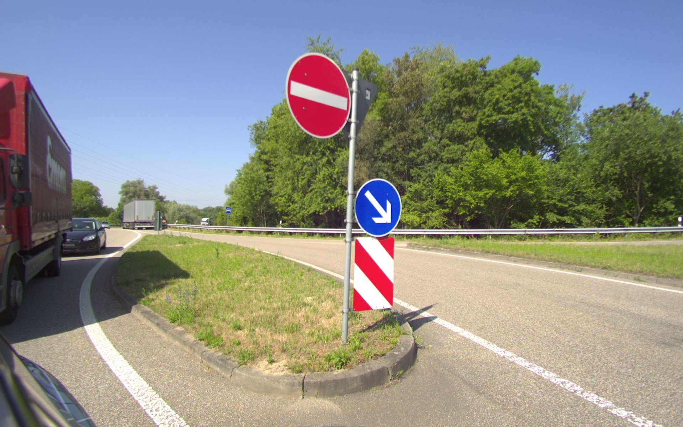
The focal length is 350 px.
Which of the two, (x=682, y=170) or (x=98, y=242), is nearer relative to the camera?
(x=98, y=242)

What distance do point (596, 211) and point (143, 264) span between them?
108ft

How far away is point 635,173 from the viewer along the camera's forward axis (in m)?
28.6

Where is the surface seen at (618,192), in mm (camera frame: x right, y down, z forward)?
(20857, -1408, 26183)

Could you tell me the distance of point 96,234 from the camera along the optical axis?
1461 centimetres

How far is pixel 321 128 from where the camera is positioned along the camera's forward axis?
11.2 feet

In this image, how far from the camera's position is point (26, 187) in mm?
5503

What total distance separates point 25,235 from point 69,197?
6558mm

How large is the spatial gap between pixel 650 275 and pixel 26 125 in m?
12.0

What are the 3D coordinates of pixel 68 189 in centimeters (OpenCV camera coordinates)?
(-820, -67, 1089)

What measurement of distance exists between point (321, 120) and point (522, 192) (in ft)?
100

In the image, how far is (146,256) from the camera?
12508 mm

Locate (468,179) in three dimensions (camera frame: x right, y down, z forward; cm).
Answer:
(1012, -246, 2719)

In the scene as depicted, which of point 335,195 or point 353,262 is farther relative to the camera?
point 335,195

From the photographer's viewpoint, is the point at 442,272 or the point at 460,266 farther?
the point at 460,266

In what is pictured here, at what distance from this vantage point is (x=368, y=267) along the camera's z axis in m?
9.81

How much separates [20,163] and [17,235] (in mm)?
1531

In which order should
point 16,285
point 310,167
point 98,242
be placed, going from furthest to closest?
point 310,167, point 98,242, point 16,285

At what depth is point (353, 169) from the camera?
33170mm

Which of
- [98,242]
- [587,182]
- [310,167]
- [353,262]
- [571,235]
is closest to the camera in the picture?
[353,262]

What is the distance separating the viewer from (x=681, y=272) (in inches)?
293

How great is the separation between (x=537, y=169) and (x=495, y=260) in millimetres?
18694

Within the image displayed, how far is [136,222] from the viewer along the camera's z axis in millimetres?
45999
